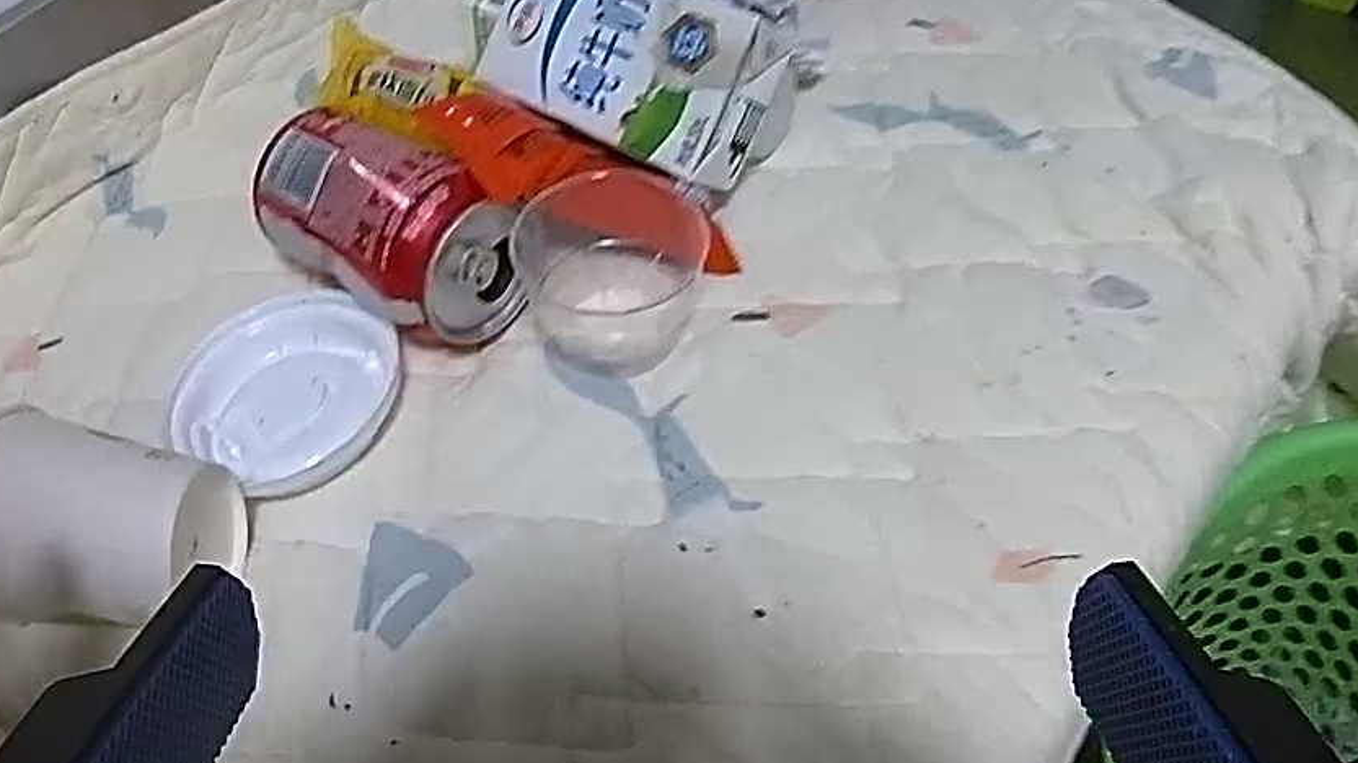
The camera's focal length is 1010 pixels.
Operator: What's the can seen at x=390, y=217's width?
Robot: roughly 5.9 cm
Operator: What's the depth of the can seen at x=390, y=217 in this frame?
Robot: Estimated at 33.1 cm.
